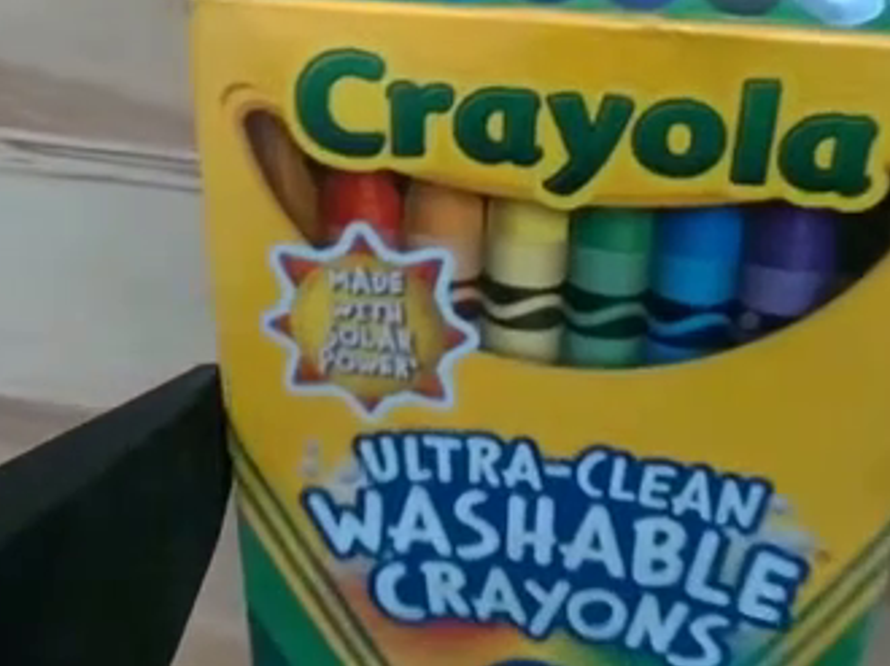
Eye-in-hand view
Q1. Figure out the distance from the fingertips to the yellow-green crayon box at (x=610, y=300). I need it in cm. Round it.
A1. 3 centimetres from the fingertips.

